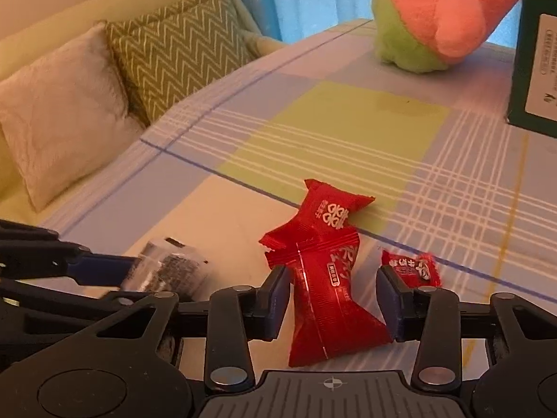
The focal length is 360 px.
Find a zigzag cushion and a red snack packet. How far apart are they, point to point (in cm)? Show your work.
Zigzag cushion: at (170, 51), depth ≈ 87.9 cm
Red snack packet: at (331, 325), depth ≈ 15.1 cm
Gap across the image ≈ 63.3 cm
Depth gap = 87.9 - 15.1 = 72.8 cm
Distance = √(gap across the image² + depth gap²) = √(63.3² + 72.8²) = 96.5 cm
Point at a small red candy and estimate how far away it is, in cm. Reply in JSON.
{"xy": [418, 272], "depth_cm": 17.7}
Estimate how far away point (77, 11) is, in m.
0.83
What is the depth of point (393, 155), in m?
0.27
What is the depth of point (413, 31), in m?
0.34
